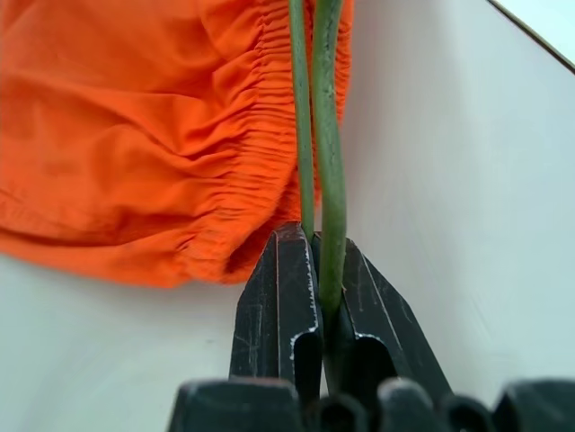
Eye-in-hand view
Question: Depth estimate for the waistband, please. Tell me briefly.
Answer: It's about 114 mm away.

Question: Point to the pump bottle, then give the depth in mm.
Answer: I don't see a pump bottle.

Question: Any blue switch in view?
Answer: No.

